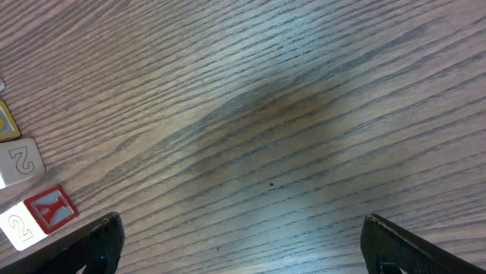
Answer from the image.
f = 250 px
the red-bordered block located at (x=49, y=205) distance from fingertips (m)	0.167
